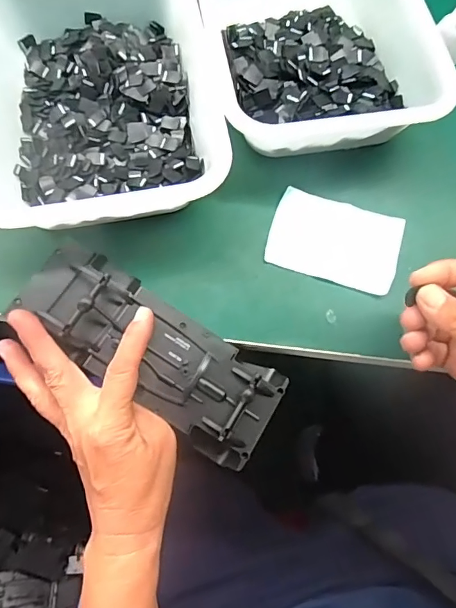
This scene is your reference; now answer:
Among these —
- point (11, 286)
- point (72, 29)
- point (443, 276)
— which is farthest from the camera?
point (72, 29)

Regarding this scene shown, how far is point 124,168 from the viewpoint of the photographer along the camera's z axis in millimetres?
361

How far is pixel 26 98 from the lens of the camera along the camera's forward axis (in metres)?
0.38

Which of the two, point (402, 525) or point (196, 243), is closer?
point (196, 243)

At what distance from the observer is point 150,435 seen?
0.30 m

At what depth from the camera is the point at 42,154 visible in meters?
0.36

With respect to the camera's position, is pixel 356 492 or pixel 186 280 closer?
pixel 186 280

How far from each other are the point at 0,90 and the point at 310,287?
0.30 metres

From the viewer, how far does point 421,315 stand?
0.28 metres

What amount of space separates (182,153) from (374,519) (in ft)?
1.27

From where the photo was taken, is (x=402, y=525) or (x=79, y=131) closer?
(x=79, y=131)

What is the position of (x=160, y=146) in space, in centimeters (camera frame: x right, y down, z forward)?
(-5.7, -13.3, 36.8)

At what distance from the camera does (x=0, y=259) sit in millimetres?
342

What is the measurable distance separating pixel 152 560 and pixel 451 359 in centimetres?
23.6

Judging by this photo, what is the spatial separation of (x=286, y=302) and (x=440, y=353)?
0.368 feet

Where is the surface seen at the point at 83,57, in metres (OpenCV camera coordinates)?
(-0.129, -0.221, 0.386)

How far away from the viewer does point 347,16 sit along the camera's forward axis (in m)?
0.42

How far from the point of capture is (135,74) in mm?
369

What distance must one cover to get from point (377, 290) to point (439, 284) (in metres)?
0.07

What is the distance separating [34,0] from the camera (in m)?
0.39

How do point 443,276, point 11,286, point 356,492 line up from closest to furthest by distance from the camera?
1. point 443,276
2. point 11,286
3. point 356,492

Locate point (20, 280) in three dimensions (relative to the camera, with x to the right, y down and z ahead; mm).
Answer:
(-157, -18, 340)

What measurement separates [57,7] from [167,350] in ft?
1.09
